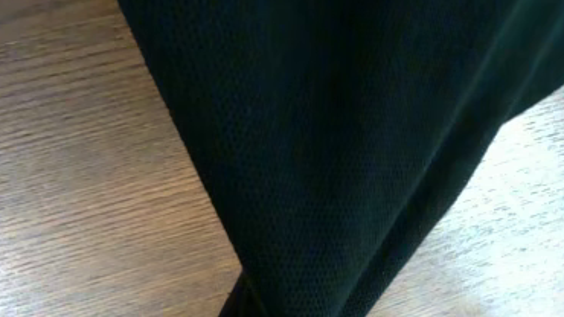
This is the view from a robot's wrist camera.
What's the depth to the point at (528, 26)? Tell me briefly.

From the lens, the point at (528, 26) is about 161mm away.

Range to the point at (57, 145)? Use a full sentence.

From where the picture was taken, the point at (57, 145) is about 151mm away.

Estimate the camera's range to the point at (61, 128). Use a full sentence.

The camera's distance to the point at (61, 128) comes out to 150mm.

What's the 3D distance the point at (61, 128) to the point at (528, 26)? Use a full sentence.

The 3D distance between the point at (61, 128) and the point at (528, 26) comes to 151mm.

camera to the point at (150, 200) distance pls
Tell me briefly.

The point at (150, 200) lies at roughly 168mm from the camera.

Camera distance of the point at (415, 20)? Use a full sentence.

Looking through the camera, the point at (415, 20) is about 144mm away.

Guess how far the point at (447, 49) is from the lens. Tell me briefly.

The scene depth at the point at (447, 49) is 147mm.

